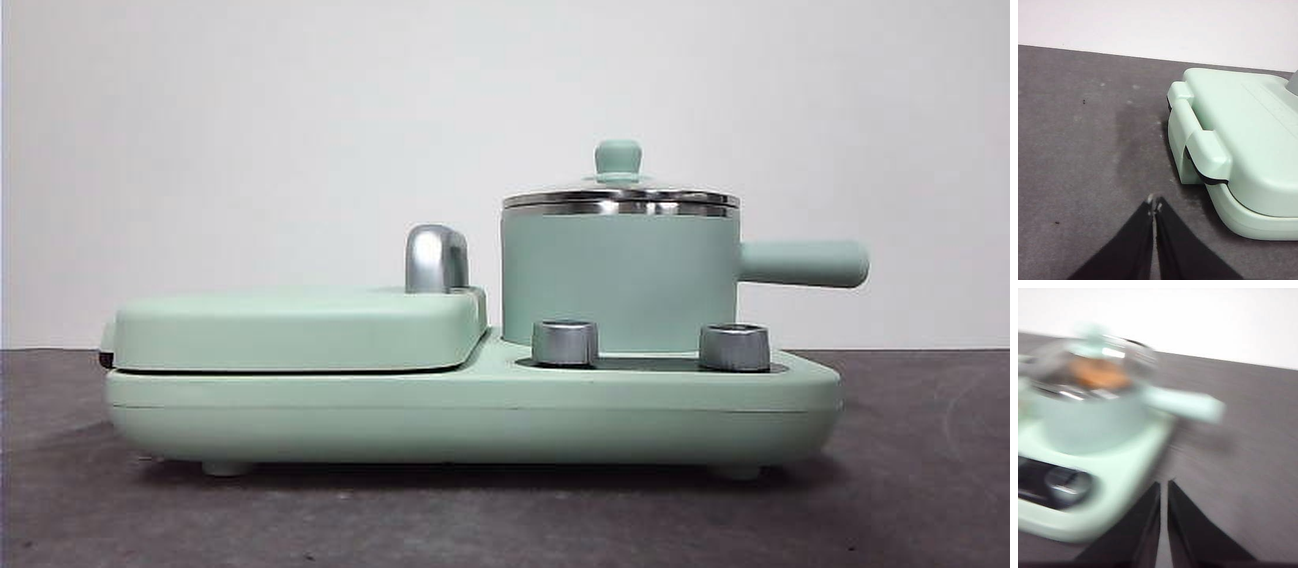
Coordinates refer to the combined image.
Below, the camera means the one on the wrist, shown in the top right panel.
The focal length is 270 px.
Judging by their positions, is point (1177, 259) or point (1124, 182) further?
point (1124, 182)

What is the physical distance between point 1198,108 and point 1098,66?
35.0 centimetres

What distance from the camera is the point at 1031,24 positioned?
61.5 cm

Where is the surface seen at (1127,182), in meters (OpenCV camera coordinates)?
(-0.034, 0.047, 0.299)

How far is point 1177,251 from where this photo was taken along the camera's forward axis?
7.7 cm

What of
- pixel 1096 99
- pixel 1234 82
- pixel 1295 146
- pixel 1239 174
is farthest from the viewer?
pixel 1096 99

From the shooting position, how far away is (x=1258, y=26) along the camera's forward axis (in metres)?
0.70

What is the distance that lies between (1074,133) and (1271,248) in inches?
10.56

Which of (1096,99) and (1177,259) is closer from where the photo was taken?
(1177,259)

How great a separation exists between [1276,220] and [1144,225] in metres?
0.17

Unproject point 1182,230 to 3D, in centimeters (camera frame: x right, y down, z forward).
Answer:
(0.8, 3.0, 8.8)

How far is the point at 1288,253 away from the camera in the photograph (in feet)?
0.84

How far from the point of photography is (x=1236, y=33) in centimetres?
70.3

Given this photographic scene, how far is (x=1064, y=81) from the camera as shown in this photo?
1.636 ft

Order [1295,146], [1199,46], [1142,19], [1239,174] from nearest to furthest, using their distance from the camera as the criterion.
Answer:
[1239,174] < [1295,146] < [1142,19] < [1199,46]

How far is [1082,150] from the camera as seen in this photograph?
335 mm

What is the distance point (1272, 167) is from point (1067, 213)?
0.19 metres

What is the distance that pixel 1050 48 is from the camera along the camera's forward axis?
0.65 m

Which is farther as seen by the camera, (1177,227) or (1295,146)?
(1295,146)

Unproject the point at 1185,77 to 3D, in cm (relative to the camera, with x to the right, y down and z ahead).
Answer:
(3.8, -8.5, 37.0)

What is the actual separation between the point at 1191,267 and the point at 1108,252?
0.02 meters

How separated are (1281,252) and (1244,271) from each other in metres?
0.05

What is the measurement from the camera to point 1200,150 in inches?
9.59
